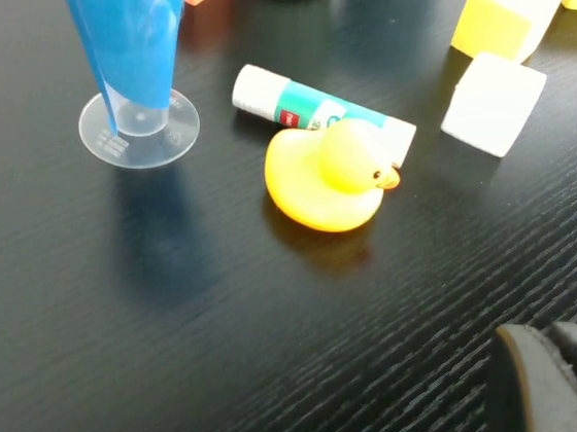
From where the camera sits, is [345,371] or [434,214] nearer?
[345,371]

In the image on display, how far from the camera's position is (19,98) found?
0.287 metres

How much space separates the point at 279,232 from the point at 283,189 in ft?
0.059

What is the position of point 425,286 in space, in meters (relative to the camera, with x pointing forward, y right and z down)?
(0.247, 0.054, 0.028)

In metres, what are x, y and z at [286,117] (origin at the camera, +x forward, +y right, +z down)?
(0.284, -0.001, -0.045)

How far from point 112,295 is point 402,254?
0.114 m

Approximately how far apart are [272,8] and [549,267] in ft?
0.669

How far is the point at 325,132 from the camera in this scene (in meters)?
0.261

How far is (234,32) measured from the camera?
335 mm

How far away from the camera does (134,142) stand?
0.896 feet

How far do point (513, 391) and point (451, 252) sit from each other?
164 millimetres

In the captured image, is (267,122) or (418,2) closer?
(267,122)

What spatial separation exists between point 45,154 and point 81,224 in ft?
0.136

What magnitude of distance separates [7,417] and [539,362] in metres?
0.168

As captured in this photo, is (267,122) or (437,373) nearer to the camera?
(437,373)

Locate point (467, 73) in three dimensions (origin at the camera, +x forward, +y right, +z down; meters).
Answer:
(0.286, 0.082, -0.065)

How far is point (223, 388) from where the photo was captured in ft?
0.696

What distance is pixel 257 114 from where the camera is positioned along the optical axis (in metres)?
0.292

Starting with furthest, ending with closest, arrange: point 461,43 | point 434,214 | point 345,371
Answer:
point 461,43
point 434,214
point 345,371

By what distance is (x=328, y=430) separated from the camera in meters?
0.207

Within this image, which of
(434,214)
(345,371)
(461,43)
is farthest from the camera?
(461,43)

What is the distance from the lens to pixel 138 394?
0.208m

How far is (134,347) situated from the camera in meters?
0.218
